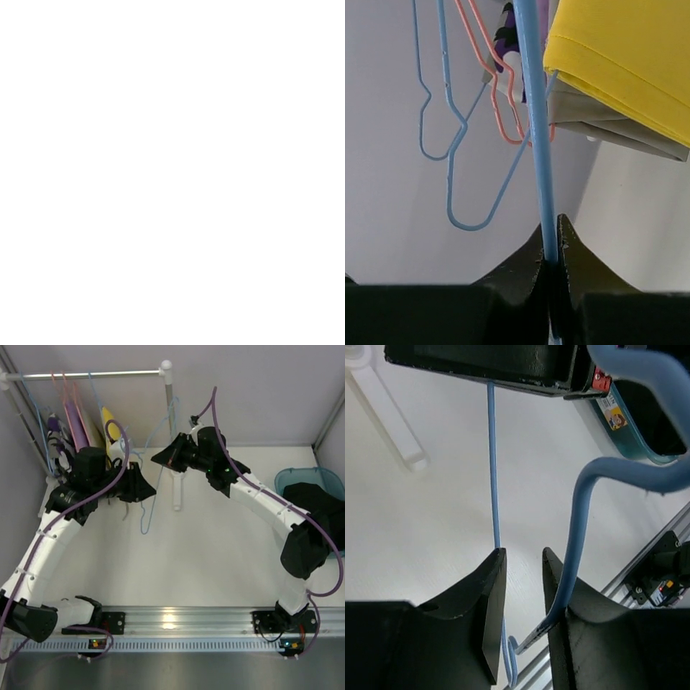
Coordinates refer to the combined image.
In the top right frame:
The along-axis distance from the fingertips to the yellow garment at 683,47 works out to 19 centimetres.
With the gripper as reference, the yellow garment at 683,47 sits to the right.
